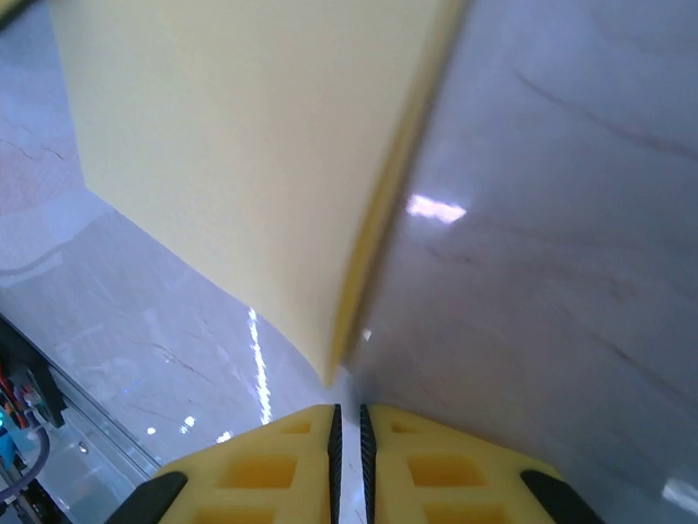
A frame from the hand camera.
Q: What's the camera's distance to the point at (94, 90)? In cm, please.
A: 10.1 cm
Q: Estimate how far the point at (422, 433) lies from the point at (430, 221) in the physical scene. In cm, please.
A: 3.7 cm
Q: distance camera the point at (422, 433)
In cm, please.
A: 7.4 cm
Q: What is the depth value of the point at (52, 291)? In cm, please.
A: 19.7 cm
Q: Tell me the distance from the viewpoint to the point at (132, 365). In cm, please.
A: 17.3 cm
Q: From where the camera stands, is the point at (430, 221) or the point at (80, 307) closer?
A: the point at (430, 221)
